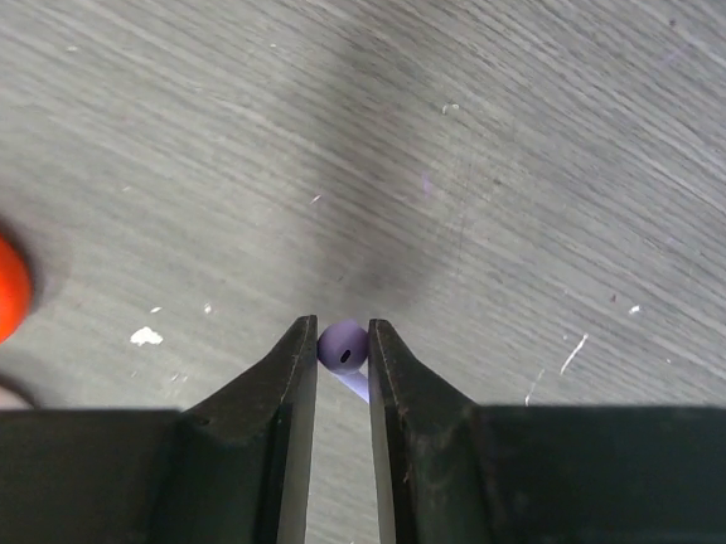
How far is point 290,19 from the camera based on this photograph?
0.431ft

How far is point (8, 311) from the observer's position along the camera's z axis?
0.507 feet

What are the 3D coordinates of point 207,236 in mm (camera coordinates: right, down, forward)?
(-50, -12, 159)

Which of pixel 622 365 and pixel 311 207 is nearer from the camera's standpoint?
pixel 311 207

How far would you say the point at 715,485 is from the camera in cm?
3.1

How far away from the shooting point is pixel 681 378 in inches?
7.11

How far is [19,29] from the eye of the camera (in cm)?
13.3

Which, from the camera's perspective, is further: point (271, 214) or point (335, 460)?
point (335, 460)

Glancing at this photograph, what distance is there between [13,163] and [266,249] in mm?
82

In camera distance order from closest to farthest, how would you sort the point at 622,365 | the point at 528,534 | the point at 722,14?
the point at 528,534, the point at 722,14, the point at 622,365

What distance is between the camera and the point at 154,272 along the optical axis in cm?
16.5

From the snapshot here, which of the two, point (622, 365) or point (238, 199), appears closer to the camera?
point (238, 199)

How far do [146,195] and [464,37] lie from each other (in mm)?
105

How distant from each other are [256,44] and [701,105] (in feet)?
0.41

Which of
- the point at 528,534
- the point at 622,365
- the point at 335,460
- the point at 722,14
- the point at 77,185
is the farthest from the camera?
the point at 335,460

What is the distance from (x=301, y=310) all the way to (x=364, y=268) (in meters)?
0.03

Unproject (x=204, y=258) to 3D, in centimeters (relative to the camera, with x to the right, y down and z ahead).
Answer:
(-5.2, -0.4, 16.2)

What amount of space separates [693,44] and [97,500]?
0.17m

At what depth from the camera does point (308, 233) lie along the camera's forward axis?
0.519ft

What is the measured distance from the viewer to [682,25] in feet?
0.43

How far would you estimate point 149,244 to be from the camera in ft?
0.53

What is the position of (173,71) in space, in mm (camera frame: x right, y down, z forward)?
(-54, -57, 137)

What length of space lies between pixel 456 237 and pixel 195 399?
11.6 centimetres
